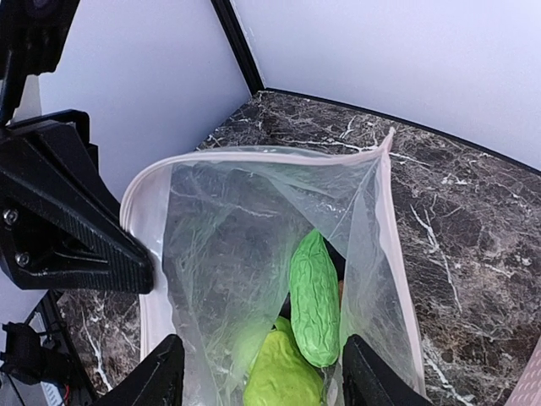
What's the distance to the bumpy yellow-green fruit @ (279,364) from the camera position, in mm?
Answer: ~217mm.
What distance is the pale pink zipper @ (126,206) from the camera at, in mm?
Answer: ~85mm.
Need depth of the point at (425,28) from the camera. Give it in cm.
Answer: ~34cm.
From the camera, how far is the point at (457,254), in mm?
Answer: ~319mm.
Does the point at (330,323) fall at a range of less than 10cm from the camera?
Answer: No.
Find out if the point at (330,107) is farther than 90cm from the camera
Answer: No.
